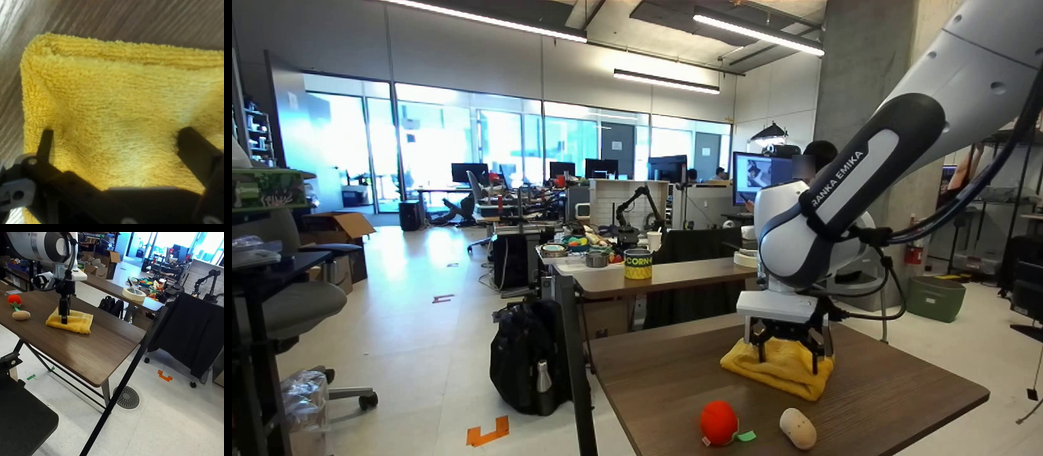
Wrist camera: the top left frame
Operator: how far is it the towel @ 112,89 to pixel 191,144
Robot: 5.9 centimetres
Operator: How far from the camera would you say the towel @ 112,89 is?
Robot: 14.6 centimetres
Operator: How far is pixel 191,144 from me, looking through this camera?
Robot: 14.9 centimetres
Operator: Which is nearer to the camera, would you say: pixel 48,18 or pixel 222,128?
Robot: Pixel 48,18
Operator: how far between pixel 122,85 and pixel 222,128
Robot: 7.5 centimetres
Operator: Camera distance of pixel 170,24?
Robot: 14.2 centimetres
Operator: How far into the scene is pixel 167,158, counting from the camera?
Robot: 17.2 centimetres
